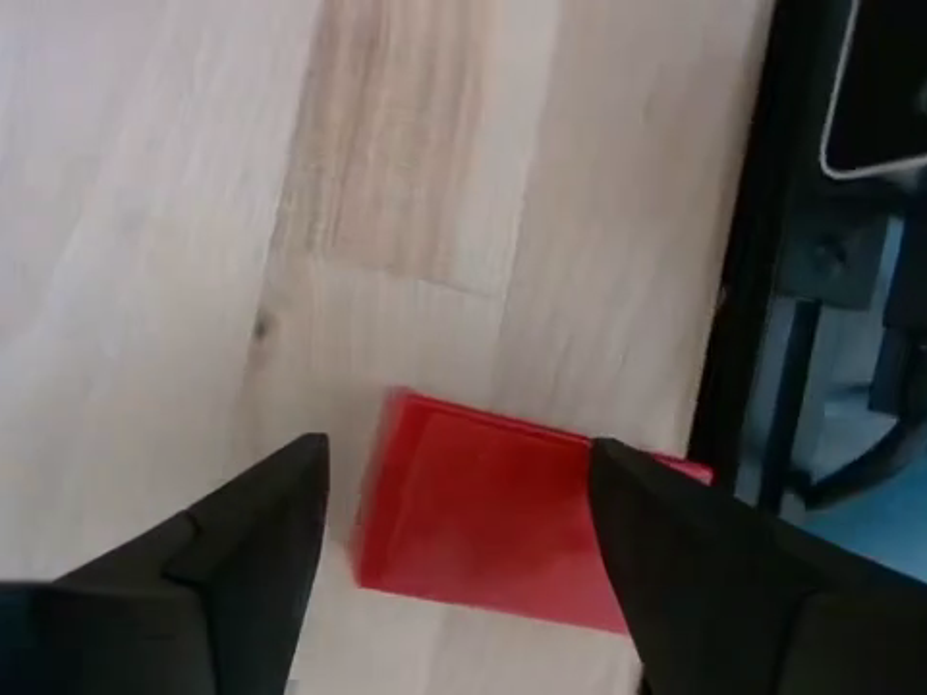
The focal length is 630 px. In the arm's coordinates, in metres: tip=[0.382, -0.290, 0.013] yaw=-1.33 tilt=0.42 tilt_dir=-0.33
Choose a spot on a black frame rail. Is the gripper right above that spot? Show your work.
Black frame rail: at (750, 290)
Where the gripper would land: (455, 462)
Error right in the image ≈ 0.070 m
Error up in the image ≈ 0.032 m
Image right, in the arm's axes = (cos(yaw), sin(yaw)) = (cos(-1.33), sin(-1.33)) = (0.238, -0.971)
Image up, in the arm's axes = (-sin(yaw), cos(yaw)) = (0.971, 0.238)
Move = error right * image right + error up * image up = 0.070 * (0.238, -0.971) + 0.032 * (0.971, 0.238) = (0.048, -0.060) m
Target = tip + move = (0.382, -0.290) + (0.048, -0.060) = (0.430, -0.350) m
Length of the move = sqrt(0.048^2 + (-0.060)^2) = 0.077 m
Lined up (within 0.02 m)? 0.077 >= 0.02, so no
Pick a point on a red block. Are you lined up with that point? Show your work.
Red block: at (518, 520)
Where the gripper would land: (455, 462)
Error right in the image ≈ 0.010 m
Error up in the image ≈ -0.010 m
Image right, in the arm's axes = (cos(yaw), sin(yaw)) = (cos(-1.33), sin(-1.33)) = (0.238, -0.971)
Image up, in the arm's axes = (-sin(yaw), cos(yaw)) = (0.971, 0.238)
Move = error right * image right + error up * image up = 0.010 * (0.238, -0.971) + (-0.010) * (0.971, 0.238) = (-0.007, -0.012) m
Target = tip + move = (0.382, -0.290) + (-0.007, -0.012) = (0.375, -0.302) m
Length of the move = sqrt((-0.007)^2 + (-0.012)^2) = 0.014 m
Lined up (within 0.02 m)? 0.014 < 0.02, so yes
